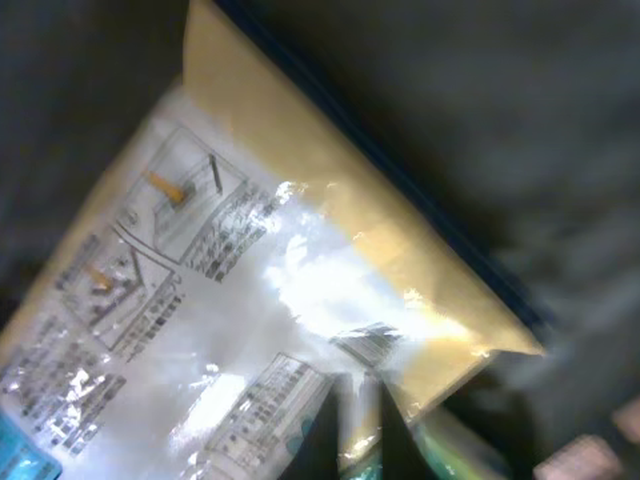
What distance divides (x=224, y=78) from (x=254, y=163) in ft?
0.077

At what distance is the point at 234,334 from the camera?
0.437 ft

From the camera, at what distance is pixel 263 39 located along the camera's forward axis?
13.0 cm

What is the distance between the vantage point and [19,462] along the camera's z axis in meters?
0.149

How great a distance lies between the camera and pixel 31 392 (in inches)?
5.66

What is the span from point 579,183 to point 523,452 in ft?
0.355

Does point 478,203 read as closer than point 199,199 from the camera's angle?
No

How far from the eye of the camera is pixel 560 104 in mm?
128

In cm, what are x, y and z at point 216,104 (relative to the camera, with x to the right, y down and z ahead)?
(-2.6, -3.5, 11.4)

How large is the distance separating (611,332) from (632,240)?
35 millimetres

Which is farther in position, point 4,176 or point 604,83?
point 4,176

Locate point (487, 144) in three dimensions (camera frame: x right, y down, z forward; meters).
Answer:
(0.054, -0.031, 0.135)

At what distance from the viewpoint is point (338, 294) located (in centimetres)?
12.9

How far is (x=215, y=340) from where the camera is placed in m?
0.134

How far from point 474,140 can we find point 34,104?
13.9cm

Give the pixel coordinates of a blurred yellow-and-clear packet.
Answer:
(268, 307)

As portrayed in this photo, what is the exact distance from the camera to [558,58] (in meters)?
0.125
